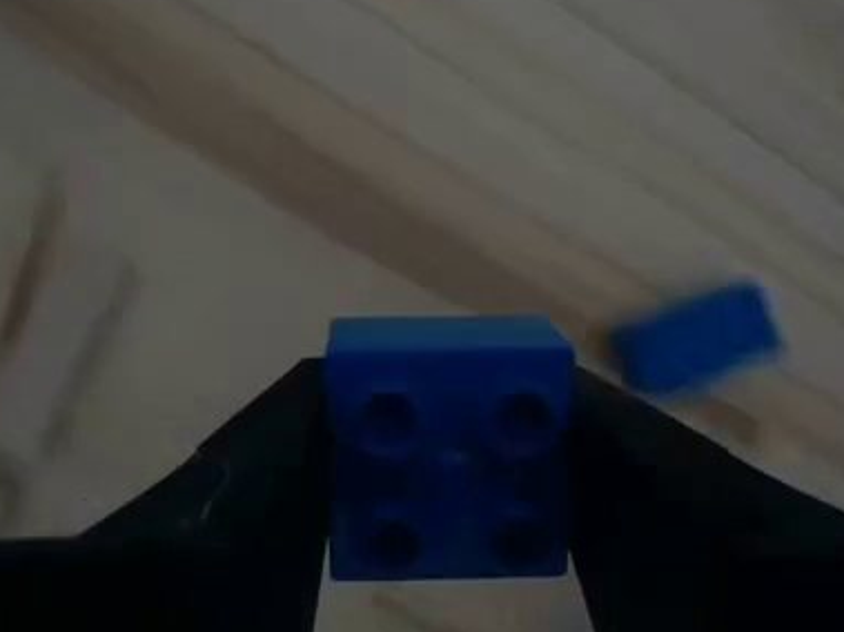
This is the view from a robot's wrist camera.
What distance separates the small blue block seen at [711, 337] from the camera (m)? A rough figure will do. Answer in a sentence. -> The distance from the camera to the small blue block seen at [711, 337] is 0.30 metres.
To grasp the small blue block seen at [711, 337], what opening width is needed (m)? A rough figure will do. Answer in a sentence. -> The estimated width of the small blue block seen at [711, 337] is 0.03 metres.
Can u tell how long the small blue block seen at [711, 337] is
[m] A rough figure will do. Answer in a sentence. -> From one end to the other, the small blue block seen at [711, 337] is roughly 0.07 metres.
